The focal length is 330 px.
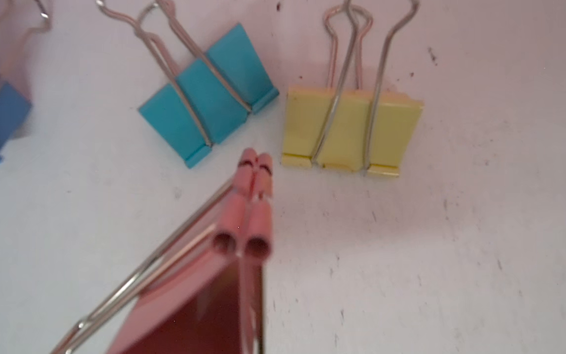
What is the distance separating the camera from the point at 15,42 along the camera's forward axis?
0.511ft

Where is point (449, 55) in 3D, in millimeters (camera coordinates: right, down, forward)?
(73, -50, 153)

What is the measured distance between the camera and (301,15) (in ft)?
0.507

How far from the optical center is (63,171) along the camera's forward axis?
15.1 cm

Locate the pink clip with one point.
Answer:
[191,342]

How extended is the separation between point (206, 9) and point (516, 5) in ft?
0.453

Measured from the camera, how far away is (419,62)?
0.503 ft

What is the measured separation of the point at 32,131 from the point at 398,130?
16.4 centimetres

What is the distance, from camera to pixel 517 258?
14.6 centimetres

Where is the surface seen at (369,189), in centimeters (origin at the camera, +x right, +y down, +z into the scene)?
(3.8, 0.5, 15.0)

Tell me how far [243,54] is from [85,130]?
82 mm

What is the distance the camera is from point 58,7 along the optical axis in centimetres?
15.7

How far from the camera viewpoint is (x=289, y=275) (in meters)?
0.148

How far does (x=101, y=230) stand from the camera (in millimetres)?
149

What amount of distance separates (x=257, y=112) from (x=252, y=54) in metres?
0.022
